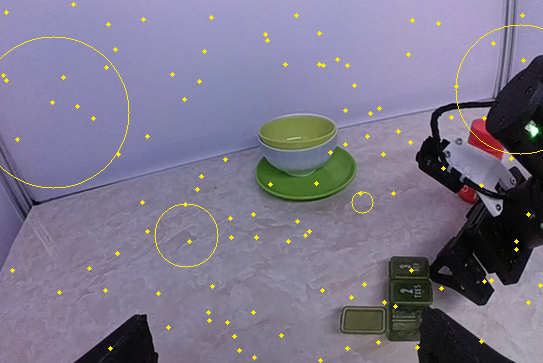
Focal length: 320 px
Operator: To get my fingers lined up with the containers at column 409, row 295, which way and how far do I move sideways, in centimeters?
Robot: 11.5cm to the right
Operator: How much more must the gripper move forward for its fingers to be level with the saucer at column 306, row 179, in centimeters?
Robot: roughly 35.1cm
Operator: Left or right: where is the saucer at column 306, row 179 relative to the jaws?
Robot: right
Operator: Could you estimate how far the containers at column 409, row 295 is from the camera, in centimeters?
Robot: roughly 25.8cm
